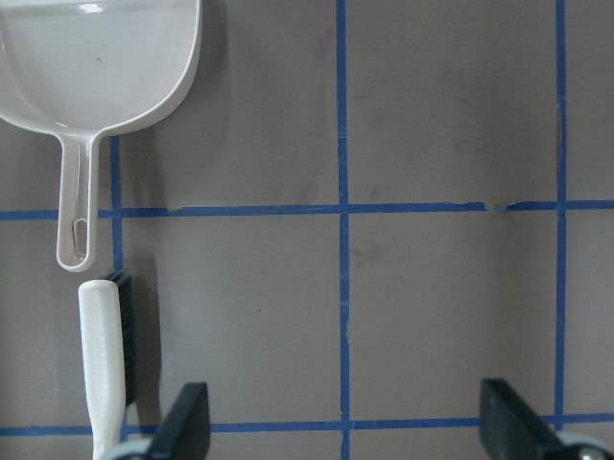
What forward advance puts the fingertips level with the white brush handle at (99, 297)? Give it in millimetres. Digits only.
270

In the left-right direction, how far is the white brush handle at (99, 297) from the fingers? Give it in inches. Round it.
9 left

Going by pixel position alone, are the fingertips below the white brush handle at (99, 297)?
yes

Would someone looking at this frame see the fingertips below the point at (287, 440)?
no

